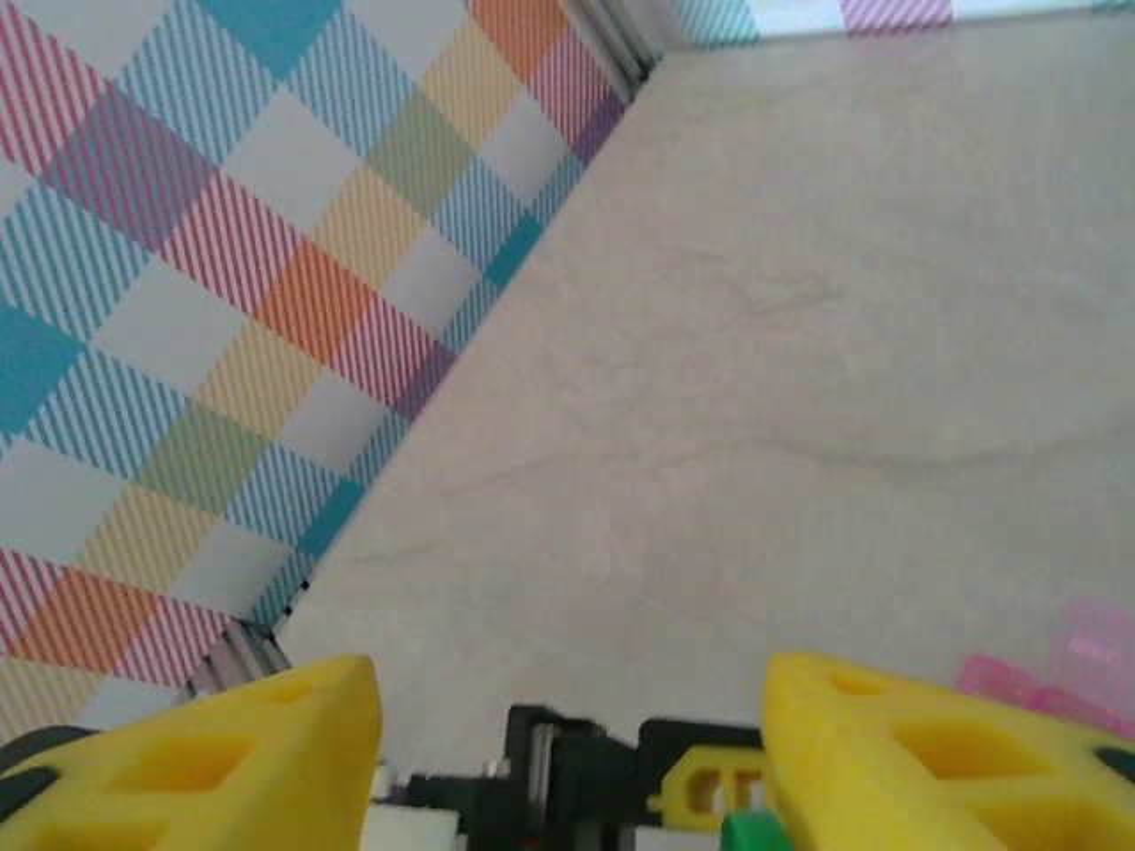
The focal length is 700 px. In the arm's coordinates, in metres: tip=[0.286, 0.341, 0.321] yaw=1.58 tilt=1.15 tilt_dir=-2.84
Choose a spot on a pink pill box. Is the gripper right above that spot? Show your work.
Pink pill box: pixel (1064, 665)
Where the gripper would land: (954, 837)
Gap right in the picture ≈ 0.066 m
Gap up in the picture ≈ 0.064 m
Picture right, in the arm's axes = (cos(yaw), sin(yaw)) = (cos(1.58), sin(1.58)) = (-0.009, 1.000)
Picture up, in the arm's axes = (-sin(yaw), cos(yaw)) = (-1.000, -0.009)
Move = gap right × picture right + gap up × picture up = 0.066 × (-0.009, 1.000) + 0.064 × (-1.000, -0.009) = (-0.065, 0.065) m
New position = tip + move = (0.286, 0.341) + (-0.065, 0.065) = (0.221, 0.406) m
Distance to move = √((-0.065)² + 0.065²) = 0.092 m
Lined up (within 0.02 m)? 0.092 ≥ 0.02, so no
